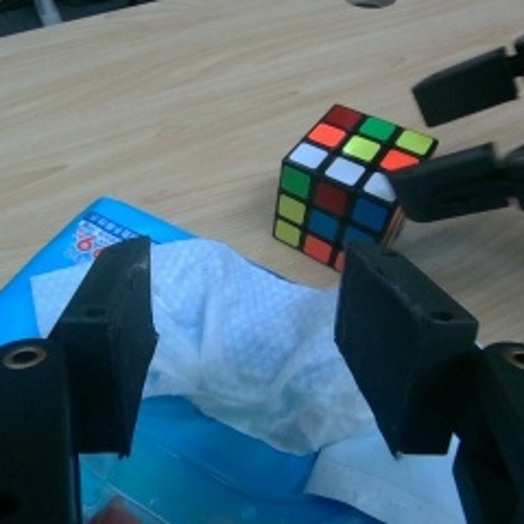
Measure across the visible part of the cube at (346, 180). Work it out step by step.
True span ≈ 7.6 cm
Endpoints: (313, 256), (375, 117)
Apparent span = √((375 - 313)² + (256 - 117)²) = 152 px
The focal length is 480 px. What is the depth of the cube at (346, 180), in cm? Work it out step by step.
Depth = focal length · true span / apparent span = 480 · 7.6 / 152 = 24.0 cm
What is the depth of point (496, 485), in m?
0.06
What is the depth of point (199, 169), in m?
0.30
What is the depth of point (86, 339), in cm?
7.4
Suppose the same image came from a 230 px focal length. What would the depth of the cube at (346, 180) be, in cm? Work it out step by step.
Depth = focal length · true span / apparent span = 230 · 7.6 / 152 = 11.5 cm
